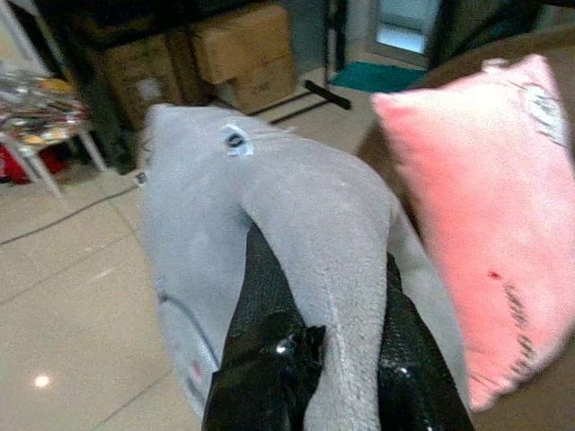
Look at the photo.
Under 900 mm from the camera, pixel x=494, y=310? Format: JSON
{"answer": true}
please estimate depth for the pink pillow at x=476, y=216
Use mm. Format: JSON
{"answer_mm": 406}
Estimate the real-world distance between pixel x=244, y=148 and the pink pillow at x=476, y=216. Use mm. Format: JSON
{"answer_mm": 363}
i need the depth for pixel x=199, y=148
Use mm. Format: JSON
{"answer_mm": 138}
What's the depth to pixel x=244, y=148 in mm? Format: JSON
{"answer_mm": 119}
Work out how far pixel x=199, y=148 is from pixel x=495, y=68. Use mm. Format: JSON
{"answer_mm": 479}
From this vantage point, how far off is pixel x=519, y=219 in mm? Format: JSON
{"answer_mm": 407}
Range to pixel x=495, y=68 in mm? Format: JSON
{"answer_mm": 473}
